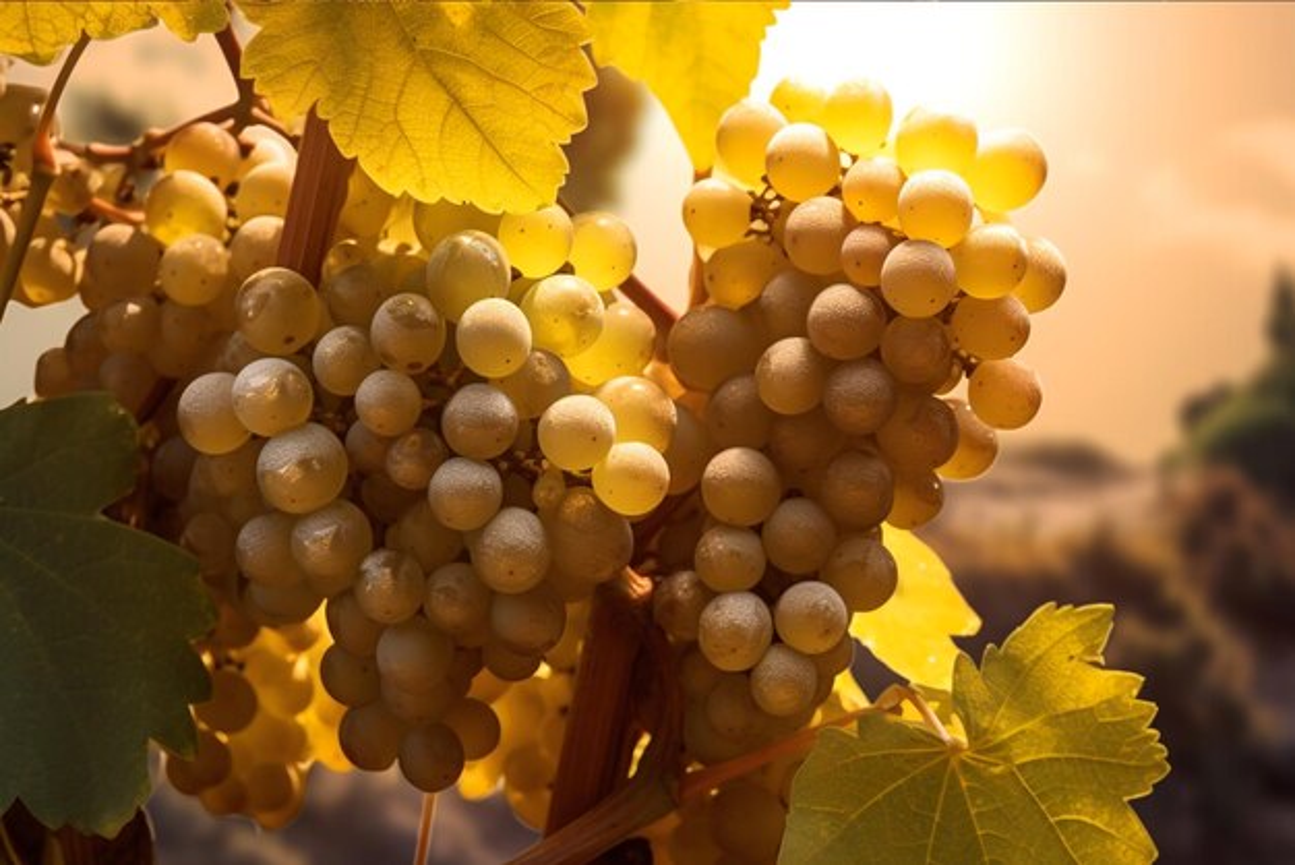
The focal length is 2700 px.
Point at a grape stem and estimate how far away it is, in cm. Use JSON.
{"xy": [807, 739], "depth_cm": 56.9}
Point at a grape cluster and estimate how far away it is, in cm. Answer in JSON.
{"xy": [377, 466], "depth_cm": 54.7}
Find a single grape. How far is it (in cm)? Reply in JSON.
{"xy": [466, 272], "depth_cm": 54.2}
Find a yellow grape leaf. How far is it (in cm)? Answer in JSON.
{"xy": [917, 615], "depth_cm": 63.4}
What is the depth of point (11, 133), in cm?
60.4
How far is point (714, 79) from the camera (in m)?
0.58
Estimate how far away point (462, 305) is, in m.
0.54
